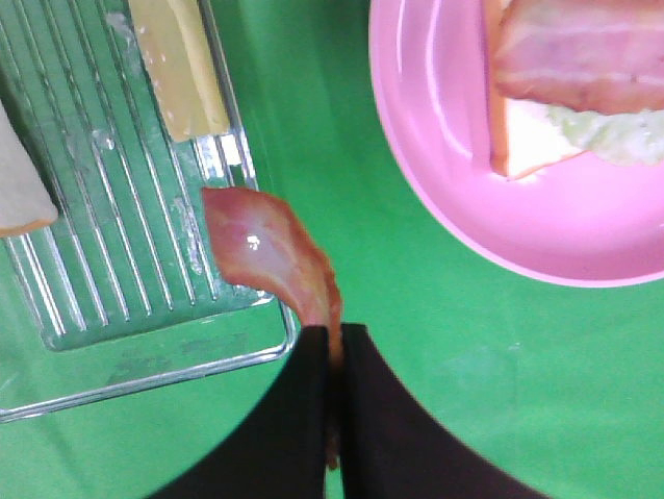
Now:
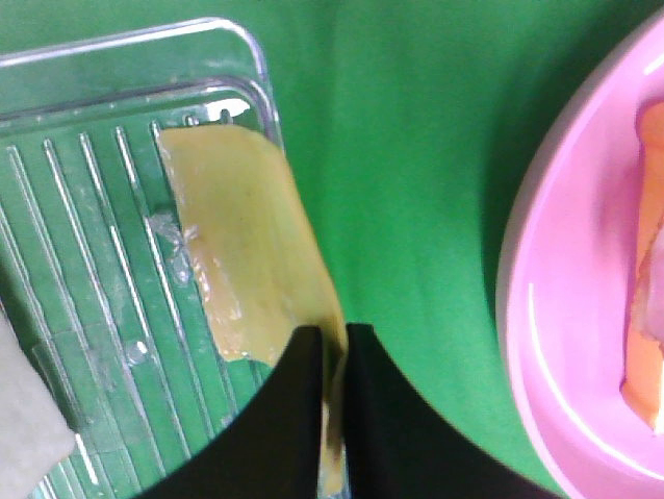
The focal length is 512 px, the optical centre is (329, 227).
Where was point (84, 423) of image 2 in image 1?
[66, 207]
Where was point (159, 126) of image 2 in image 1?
out of view
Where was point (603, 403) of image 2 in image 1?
[478, 172]
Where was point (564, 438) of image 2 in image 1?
[442, 189]
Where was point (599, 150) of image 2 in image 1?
out of view
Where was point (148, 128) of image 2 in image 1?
out of view
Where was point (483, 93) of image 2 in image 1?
out of view
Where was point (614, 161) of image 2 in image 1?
out of view
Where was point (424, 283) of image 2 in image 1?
[326, 76]
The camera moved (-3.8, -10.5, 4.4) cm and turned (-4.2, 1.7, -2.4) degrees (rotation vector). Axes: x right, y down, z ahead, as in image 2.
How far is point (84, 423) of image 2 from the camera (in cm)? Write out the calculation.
Match in image 1: (66, 207)
Lens distortion: small
Without the rotation = (66, 207) rotated by (4.2, -1.7, 2.4) degrees = (47, 157)
Disparity in y = 157 - 423 = -266 px
Pixels from centre = 157 - 227 = -70 px
Depth = (focal length · move down - pixels from centre · move ahead) / disparity = (512 · (-10.5) - (-70) · 4.4) / (-266) = (-5376 - (-308)) / (-266) = -5068 / (-266) = 19.1 cm
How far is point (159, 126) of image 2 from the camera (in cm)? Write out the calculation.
Match in image 1: out of view, so can't triangulate
Depth by eye ≈ 16.0 cm
